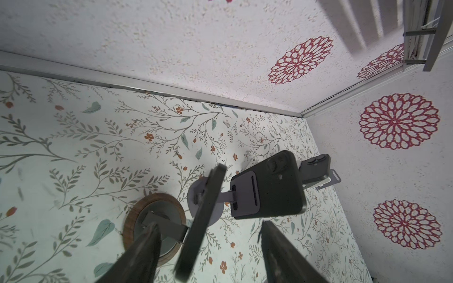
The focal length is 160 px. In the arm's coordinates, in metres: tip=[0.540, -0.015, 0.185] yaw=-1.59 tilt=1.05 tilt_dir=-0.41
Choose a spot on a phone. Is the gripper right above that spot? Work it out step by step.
Phone: pixel (268, 188)
Going straight down, the gripper lands at: (211, 231)
Gap right in the image ≈ 0.126 m
Gap up in the image ≈ 0.044 m
Image right, in the arm's axes = (cos(yaw), sin(yaw)) = (cos(-1.59), sin(-1.59)) = (-0.019, -1.000)
Image up, in the arm's axes = (-sin(yaw), cos(yaw)) = (1.000, -0.019)
Move = gap right × image right + gap up × image up = 0.126 × (-0.019, -1.000) + 0.044 × (1.000, -0.019) = (0.042, -0.127) m
Target = tip + move = (0.540, -0.015) + (0.042, -0.127) = (0.582, -0.142) m
Length of the move = √(0.042² + (-0.127)²) = 0.134 m
Lined up (within 0.02 m)? 0.134 ≥ 0.02, so no
